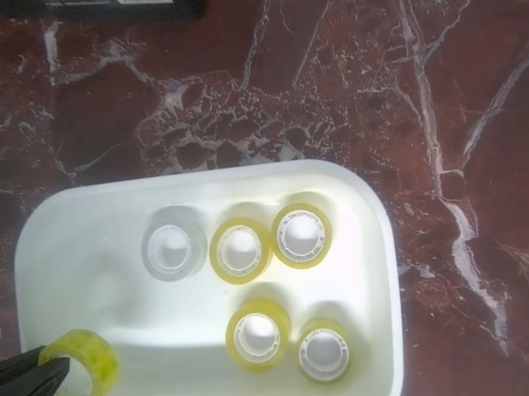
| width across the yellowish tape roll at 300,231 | 44 mm |
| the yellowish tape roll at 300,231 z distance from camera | 245 mm |
